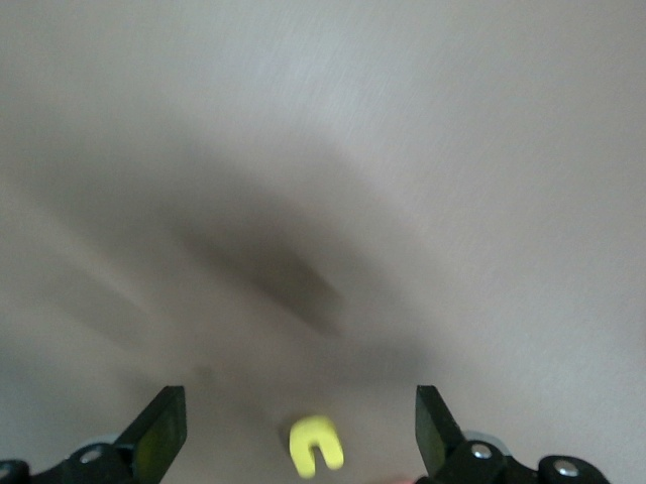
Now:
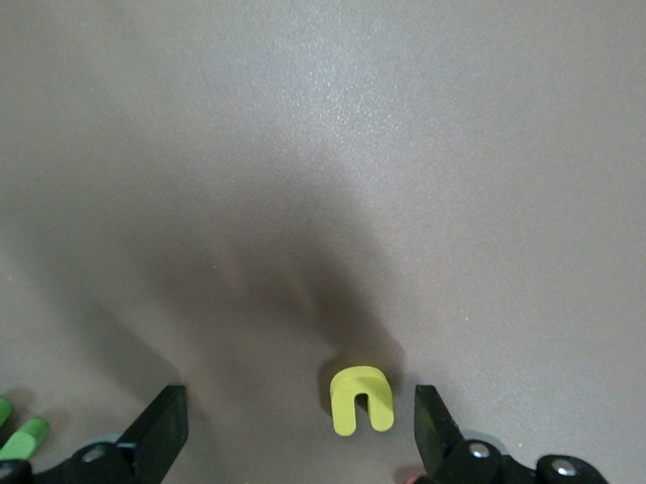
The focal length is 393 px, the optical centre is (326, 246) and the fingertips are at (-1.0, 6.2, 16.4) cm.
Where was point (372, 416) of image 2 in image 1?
[327, 459]
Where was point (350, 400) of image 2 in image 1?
[303, 448]
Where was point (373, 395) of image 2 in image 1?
[326, 444]
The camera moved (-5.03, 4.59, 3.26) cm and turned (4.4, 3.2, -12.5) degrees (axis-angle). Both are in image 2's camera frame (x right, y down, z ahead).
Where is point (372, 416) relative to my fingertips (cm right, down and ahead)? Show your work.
In image 1: (327, 459)
Lens distortion: small
Corrected for the turn = (327, 459) rotated by (-4.4, -3.2, 12.5) degrees = (253, 493)
Disparity in x = 253 - 372 = -119 px
Pixels from centre = 253 - 326 = -73 px
Depth = (focal length * move right - pixels from centre * move ahead) / disparity = (393 * (-5.03) - (-73) * 3.26) / (-119) = (-1976.79 - (-237.98)) / (-119) = -1738.81 / (-119) = 14.6 cm
Right of the camera = (x - centre x) * depth / focal length = (372 - 326) * 14.6 / 393 = 1.7 cm
Down from the camera = (y - centre y) * depth / focal length = (416 - 246) * 14.6 / 393 = 6.3 cm
From the fingertips = (right, down, depth) - fingertips = (1.7, 6.3, 14.6) - (-1.0, 6.2, 16.4) = (2.7, 0.1, -1.8) cm
Between the fingers? maybe
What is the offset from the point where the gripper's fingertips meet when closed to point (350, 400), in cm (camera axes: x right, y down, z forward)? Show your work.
In image 1: (303, 448)
Lens distortion: small
Corrected for the turn = (303, 448) rotated by (-4.4, -3.2, 12.5) degrees = (231, 477)
Disparity in x = 231 - 350 = -119 px
Pixels from centre = 231 - 326 = -95 px
Depth = (focal length * move right - pixels from centre * move ahead) / disparity = (393 * (-5.03) - (-95) * 3.26) / (-119) = (-1976.79 - (-309.7)) / (-119) = -1667.09 / (-119) = 14.0 cm
Right of the camera = (x - centre x) * depth / focal length = (350 - 326) * 14.0 / 393 = 0.9 cm
Down from the camera = (y - centre y) * depth / focal length = (400 - 246) * 14.0 / 393 = 5.5 cm
From the fingertips = (right, down, depth) - fingertips = (0.9, 5.5, 14.0) - (-1.0, 6.2, 16.4) = (1.9, -0.7, -2.4) cm
Between the fingers? yes
